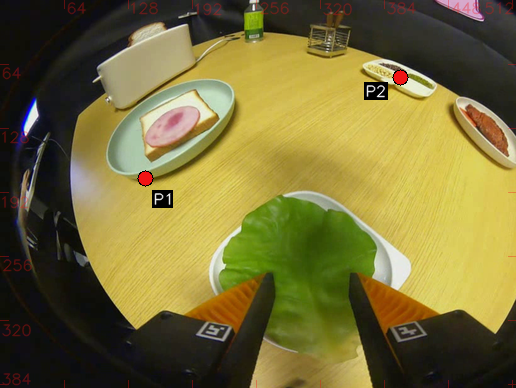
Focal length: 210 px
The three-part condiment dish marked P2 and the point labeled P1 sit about 0.48 meters from each other.
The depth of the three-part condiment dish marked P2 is 0.28 meters.
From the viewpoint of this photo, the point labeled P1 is 0.23 meters away.
